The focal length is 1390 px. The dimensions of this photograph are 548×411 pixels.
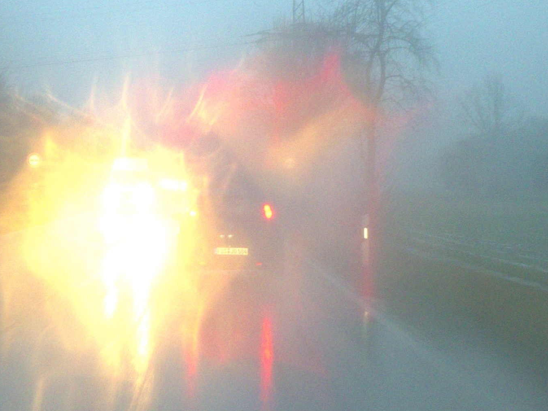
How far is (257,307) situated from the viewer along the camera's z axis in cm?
2028

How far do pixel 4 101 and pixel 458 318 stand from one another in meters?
43.2

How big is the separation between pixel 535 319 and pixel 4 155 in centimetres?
4523

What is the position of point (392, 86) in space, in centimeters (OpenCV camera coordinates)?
(377, -377, 4453)

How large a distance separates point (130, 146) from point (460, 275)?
38806mm

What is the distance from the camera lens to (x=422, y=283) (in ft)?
62.1

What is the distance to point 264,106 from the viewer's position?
57.4 meters

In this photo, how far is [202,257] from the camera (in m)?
20.3

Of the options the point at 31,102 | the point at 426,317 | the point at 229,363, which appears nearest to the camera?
the point at 426,317

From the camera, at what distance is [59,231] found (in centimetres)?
5724

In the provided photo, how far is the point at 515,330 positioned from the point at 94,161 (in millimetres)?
45085

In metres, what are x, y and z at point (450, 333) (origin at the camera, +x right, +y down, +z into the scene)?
(1.89, 1.35, 15.00)

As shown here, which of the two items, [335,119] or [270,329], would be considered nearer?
[270,329]

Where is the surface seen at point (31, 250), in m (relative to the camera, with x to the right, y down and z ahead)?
(-9.95, 1.81, 56.88)

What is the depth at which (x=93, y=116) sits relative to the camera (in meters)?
57.3

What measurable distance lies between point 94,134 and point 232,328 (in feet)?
124

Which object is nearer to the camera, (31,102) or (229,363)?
(229,363)

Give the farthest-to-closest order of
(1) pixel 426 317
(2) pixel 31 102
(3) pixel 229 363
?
(2) pixel 31 102
(3) pixel 229 363
(1) pixel 426 317

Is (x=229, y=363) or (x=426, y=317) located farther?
(x=229, y=363)

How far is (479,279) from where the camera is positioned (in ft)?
62.6

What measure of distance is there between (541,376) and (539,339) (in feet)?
6.85

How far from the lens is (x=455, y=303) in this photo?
16.7 metres

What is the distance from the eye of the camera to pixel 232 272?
20.3 metres
